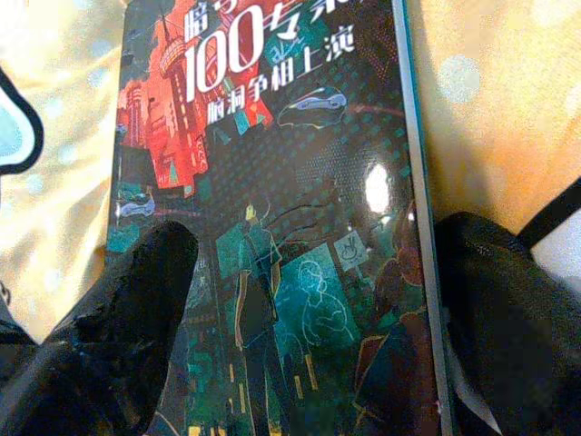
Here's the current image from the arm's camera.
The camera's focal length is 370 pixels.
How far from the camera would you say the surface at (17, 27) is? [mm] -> 196 millimetres
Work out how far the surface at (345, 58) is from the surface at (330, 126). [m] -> 0.018 metres
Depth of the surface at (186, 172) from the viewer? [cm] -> 14.7 centimetres
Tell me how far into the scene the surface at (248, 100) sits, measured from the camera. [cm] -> 12.3 centimetres
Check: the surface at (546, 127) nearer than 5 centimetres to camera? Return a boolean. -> false
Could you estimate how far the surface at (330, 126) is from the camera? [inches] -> 3.9 inches
